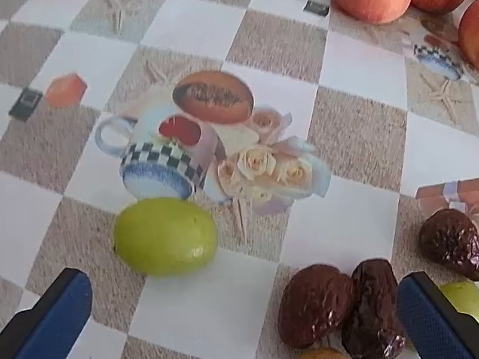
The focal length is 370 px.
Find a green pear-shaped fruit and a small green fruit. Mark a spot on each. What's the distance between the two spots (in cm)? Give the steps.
Green pear-shaped fruit: pixel (163, 237), depth ≈ 16.5 cm
Small green fruit: pixel (466, 297), depth ≈ 16.0 cm
Gap across the image ≈ 16.0 cm
Depth gap = 16.5 - 16.0 = 0.5 cm
Total distance = √(gap across the image² + depth gap²) = √(16.0² + 0.5²) = 16.0 cm
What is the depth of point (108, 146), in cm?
22.1
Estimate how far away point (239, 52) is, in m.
0.257
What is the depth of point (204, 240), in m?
0.172
